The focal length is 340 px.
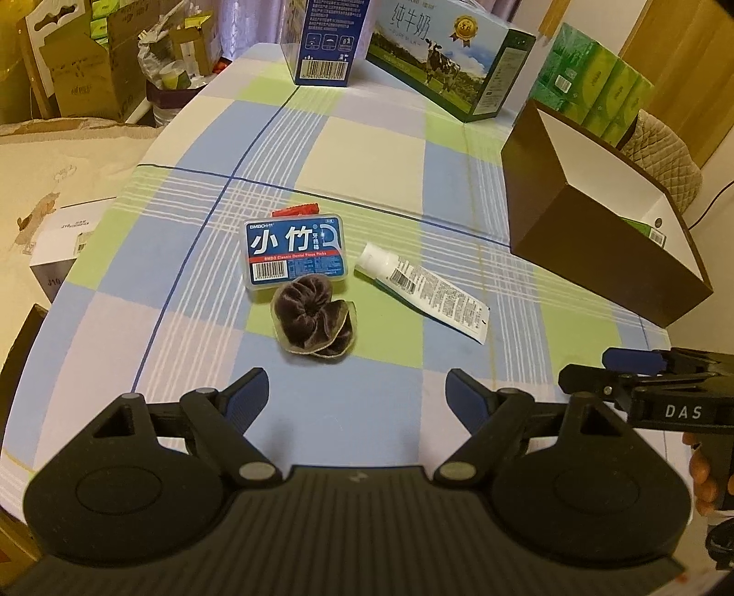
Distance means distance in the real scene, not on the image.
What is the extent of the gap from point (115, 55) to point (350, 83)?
2.549 ft

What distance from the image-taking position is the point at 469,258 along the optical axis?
362 millimetres

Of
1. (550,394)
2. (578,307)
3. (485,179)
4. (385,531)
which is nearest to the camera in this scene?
(385,531)

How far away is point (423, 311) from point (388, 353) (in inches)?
2.04

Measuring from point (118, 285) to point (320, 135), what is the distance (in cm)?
31.0

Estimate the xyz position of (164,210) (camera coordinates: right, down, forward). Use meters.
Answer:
(-0.199, -0.084, 0.306)

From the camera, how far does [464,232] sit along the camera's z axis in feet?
1.262

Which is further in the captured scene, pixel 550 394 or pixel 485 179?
pixel 485 179

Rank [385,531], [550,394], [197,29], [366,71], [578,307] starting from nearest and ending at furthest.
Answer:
1. [385,531]
2. [550,394]
3. [578,307]
4. [366,71]
5. [197,29]

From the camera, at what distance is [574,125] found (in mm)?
425

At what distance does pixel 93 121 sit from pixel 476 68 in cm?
109.2

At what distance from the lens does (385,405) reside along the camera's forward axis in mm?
255

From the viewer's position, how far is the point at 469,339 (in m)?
0.305

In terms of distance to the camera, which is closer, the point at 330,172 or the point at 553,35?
the point at 330,172

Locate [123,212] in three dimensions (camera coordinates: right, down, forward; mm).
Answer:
(-247, -83, 292)

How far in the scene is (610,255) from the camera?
12.96 inches

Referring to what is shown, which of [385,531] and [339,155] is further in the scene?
[339,155]

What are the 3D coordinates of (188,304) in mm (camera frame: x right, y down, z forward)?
(-141, 10, 261)

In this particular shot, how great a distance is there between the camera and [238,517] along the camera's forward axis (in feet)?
0.151

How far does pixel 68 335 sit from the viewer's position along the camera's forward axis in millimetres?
213

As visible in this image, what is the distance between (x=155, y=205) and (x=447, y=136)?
433 mm

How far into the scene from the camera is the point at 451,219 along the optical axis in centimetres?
38.8

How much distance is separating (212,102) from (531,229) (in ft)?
1.536
